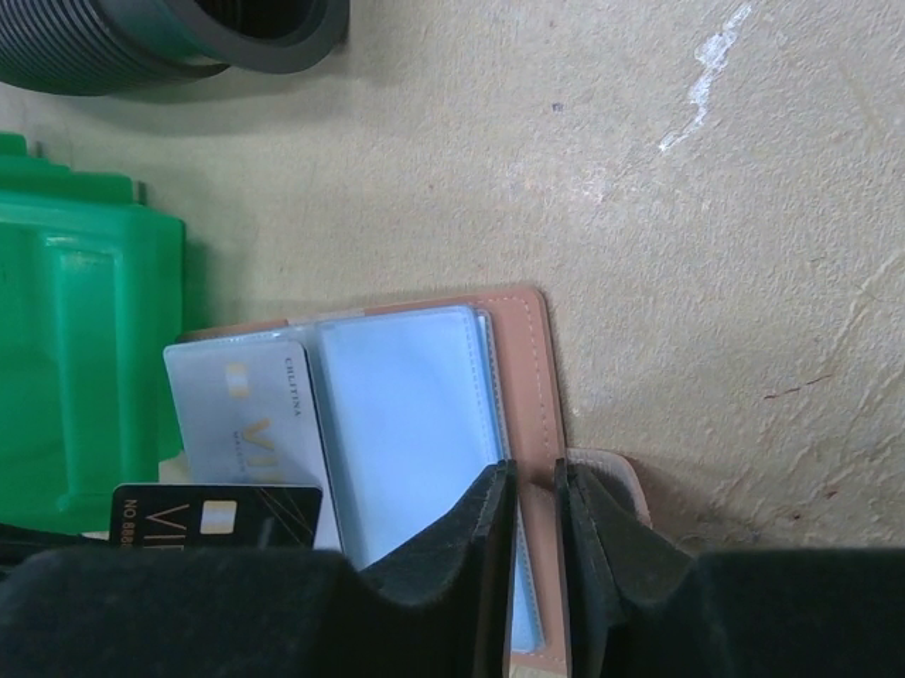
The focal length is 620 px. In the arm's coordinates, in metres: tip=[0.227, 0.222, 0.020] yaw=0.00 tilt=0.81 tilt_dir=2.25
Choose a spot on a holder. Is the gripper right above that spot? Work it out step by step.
Holder: pixel (48, 353)
Going straight down, the gripper lands at: (555, 446)
Error right in the image ≈ -0.183 m
Error up in the image ≈ 0.009 m
Image right, in the arm's axes = (cos(yaw), sin(yaw)) = (cos(0.00), sin(0.00)) = (1.000, 0.000)
Image up, in the arm's axes = (-sin(yaw), cos(yaw)) = (0.000, 1.000)
Move = error right × image right + error up × image up = -0.183 × (1.000, 0.000) + 0.009 × (0.000, 1.000) = (-0.183, 0.009) m
New position = tip + move = (0.227, 0.222) + (-0.183, 0.009) = (0.044, 0.231) m
Length of the move = √((-0.183)² + 0.009²) = 0.183 m
Lined up (within 0.02 m)? 0.183 ≥ 0.02, so no
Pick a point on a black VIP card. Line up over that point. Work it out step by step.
Black VIP card: pixel (215, 516)
Going straight down, the gripper lands at: (555, 446)
Error right in the image ≈ -0.090 m
Error up in the image ≈ -0.028 m
Image right, in the arm's axes = (cos(yaw), sin(yaw)) = (cos(0.00), sin(0.00)) = (1.000, 0.000)
Image up, in the arm's axes = (-sin(yaw), cos(yaw)) = (0.000, 1.000)
Move = error right × image right + error up × image up = -0.090 × (1.000, 0.000) + (-0.028) × (0.000, 1.000) = (-0.090, -0.028) m
New position = tip + move = (0.227, 0.222) + (-0.090, -0.028) = (0.137, 0.194) m
Length of the move = √((-0.090)² + (-0.028)²) = 0.094 m
Lined up before moving (within 0.02 m)? 0.094 ≥ 0.02, so no
